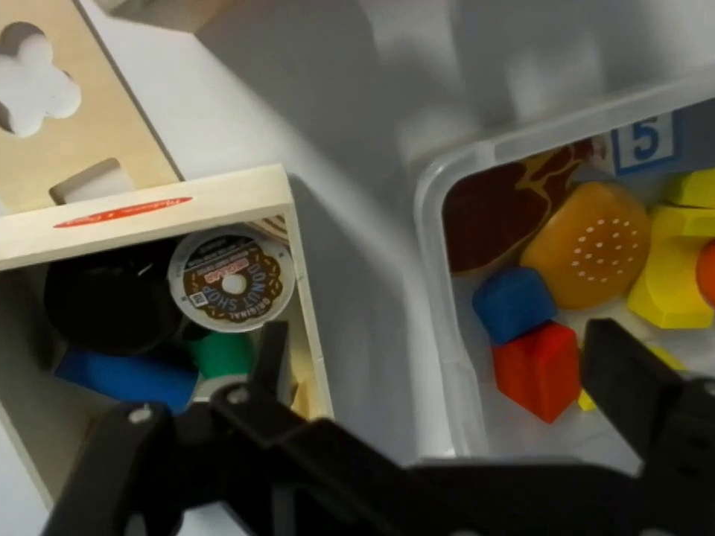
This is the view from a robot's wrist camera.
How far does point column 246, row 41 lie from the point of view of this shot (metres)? 0.235 metres.
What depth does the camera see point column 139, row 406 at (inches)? 4.1 inches.
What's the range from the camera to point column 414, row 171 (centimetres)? 27.1 centimetres.
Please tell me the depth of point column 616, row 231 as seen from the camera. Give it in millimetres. 279 millimetres.
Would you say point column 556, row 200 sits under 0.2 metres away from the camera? No.
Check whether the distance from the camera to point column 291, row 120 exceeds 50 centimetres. No.
